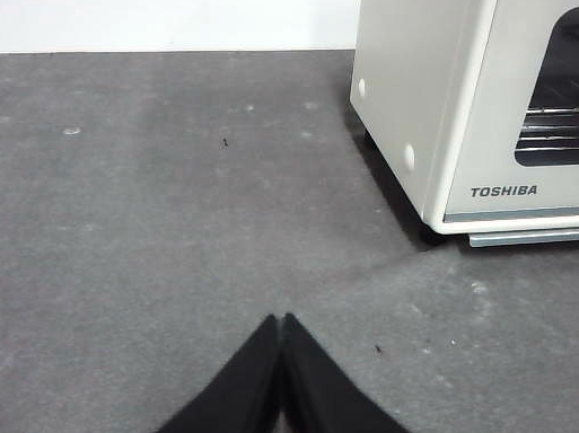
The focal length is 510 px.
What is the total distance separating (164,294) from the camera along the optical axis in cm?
30.1

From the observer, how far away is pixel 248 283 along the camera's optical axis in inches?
12.25

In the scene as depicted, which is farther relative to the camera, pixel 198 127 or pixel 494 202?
pixel 198 127

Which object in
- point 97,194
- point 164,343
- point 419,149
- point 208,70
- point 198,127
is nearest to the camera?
point 164,343

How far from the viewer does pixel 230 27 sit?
67.9cm

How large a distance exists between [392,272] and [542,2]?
0.550ft

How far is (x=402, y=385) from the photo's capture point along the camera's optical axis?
0.26m

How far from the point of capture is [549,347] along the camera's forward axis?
0.28 meters

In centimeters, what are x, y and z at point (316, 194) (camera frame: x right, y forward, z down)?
(2.1, 39.8, -1.7)

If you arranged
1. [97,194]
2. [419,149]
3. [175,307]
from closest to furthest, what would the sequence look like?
[175,307], [419,149], [97,194]

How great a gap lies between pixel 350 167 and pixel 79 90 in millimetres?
322

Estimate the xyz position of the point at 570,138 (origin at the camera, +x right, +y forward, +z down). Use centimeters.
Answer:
(15.7, 29.0, -4.4)

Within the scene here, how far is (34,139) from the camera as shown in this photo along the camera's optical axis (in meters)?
0.46

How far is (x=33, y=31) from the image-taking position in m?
0.65

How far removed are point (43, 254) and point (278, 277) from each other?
151 millimetres

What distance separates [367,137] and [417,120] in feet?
0.52

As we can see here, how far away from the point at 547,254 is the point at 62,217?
13.09 inches

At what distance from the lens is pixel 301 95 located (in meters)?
0.57

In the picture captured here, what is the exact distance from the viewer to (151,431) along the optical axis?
230 millimetres

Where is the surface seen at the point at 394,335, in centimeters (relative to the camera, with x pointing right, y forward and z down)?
(5.7, 28.2, 6.5)

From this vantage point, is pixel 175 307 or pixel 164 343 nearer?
pixel 164 343

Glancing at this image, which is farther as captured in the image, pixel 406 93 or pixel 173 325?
pixel 406 93
